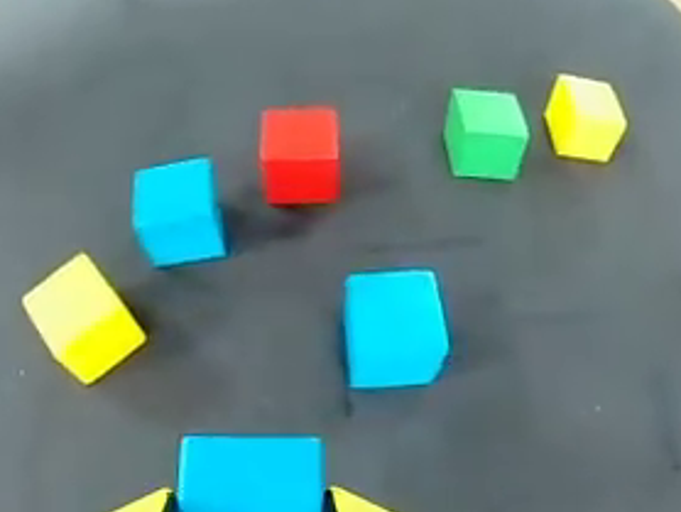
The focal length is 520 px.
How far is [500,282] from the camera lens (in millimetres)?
205

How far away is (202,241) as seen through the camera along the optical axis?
0.20m

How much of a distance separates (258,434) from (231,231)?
0.289ft

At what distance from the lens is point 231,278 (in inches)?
8.03

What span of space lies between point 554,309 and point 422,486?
0.09 metres

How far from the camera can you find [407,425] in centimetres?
17.3

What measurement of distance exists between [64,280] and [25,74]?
214mm

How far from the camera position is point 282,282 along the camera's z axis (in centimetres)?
20.3

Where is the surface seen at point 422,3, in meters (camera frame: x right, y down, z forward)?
(0.061, -0.173, 0.324)

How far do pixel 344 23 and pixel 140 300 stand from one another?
0.708ft

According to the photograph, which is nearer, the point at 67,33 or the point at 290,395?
the point at 290,395

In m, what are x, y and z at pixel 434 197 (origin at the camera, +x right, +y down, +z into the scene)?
(0.042, -0.026, 0.229)

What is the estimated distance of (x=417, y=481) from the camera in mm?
162

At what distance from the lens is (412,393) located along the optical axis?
0.588 ft

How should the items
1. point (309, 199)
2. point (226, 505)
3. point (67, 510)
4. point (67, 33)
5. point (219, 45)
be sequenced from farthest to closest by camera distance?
point (67, 33) > point (219, 45) > point (309, 199) > point (67, 510) > point (226, 505)

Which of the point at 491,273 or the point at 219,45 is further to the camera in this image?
the point at 219,45

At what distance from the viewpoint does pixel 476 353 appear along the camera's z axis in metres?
0.19

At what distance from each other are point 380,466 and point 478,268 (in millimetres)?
90

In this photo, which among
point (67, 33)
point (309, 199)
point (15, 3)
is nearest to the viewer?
point (309, 199)

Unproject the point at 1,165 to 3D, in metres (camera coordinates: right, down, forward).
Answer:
(-0.187, -0.056, 0.243)

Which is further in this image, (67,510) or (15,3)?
(15,3)

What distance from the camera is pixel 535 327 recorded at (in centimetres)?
19.5

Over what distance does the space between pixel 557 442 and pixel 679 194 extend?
0.16m
